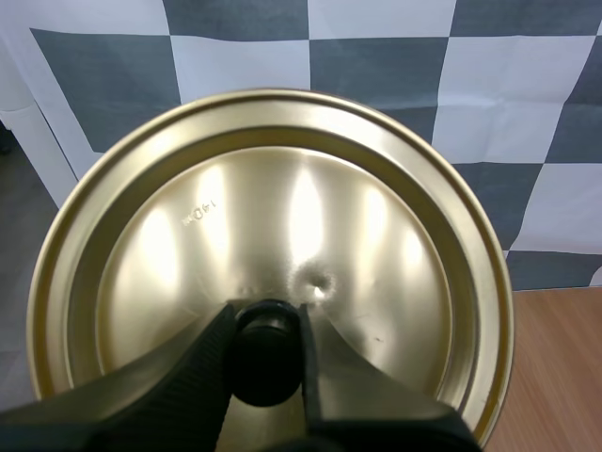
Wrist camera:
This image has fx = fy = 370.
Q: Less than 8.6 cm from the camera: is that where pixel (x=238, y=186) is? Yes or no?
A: no
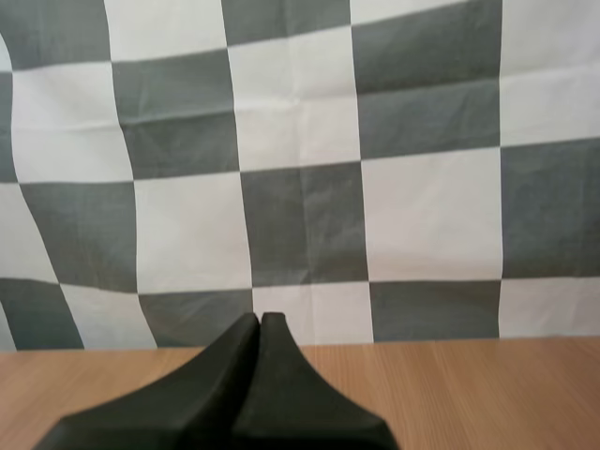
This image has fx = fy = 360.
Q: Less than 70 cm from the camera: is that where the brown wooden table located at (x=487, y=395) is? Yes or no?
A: yes
